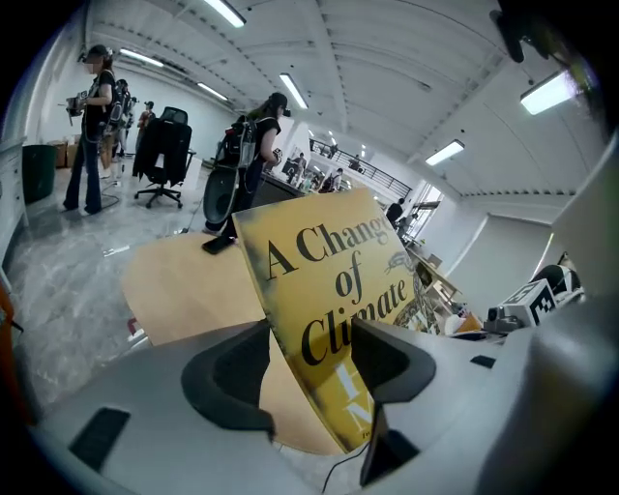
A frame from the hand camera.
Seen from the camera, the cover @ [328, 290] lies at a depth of 3.9 inches.
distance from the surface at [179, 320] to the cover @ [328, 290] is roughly 16.2 inches
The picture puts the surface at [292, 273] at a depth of 3.8 inches.
